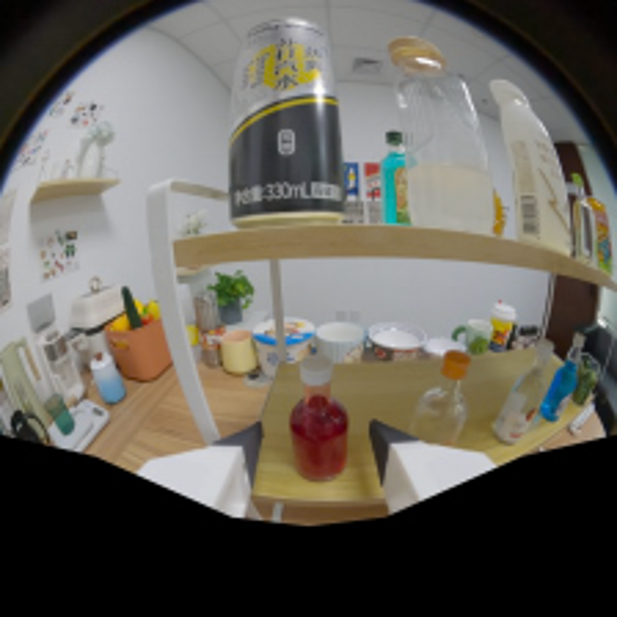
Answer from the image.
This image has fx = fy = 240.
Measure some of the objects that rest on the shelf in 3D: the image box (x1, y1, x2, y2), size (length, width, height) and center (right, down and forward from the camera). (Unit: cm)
red liquid bottle: [289, 355, 347, 482]; [3.4, 1.7, 10.3]; [0.7, 7.8, 13.1] cm

